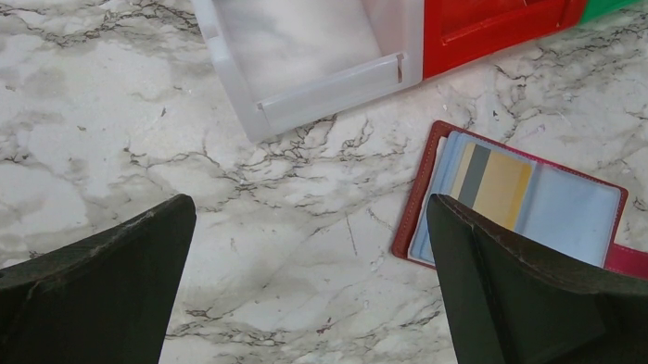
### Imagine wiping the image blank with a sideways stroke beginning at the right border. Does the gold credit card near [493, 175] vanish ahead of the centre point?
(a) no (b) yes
b

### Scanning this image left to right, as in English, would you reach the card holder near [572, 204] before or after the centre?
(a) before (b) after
b

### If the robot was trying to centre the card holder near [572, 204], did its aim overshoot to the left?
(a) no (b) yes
b

